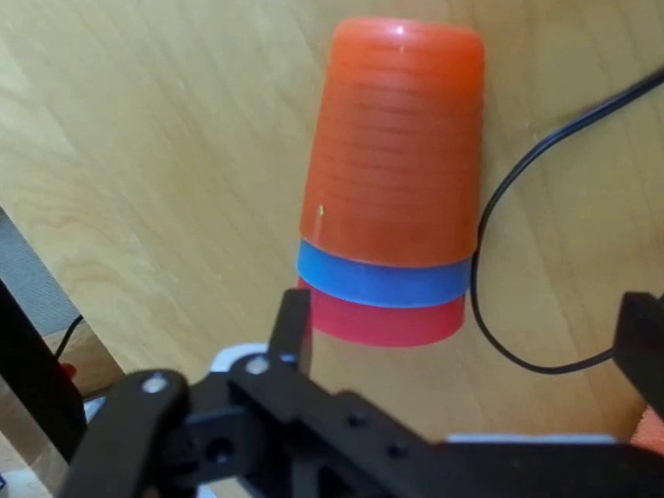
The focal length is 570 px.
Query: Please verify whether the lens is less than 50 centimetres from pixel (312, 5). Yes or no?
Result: Yes.
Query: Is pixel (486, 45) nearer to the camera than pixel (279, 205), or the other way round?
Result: Pixel (486, 45).
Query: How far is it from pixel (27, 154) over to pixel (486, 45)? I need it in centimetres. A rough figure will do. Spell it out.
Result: Twenty-four centimetres.
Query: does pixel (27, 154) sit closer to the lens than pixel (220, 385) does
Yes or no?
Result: No.
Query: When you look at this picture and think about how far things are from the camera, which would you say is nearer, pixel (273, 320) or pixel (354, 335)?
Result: Pixel (354, 335).
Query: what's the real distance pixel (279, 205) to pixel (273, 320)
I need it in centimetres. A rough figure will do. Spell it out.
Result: Seven centimetres.
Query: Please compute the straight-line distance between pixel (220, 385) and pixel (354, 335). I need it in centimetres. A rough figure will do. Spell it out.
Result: Eleven centimetres.
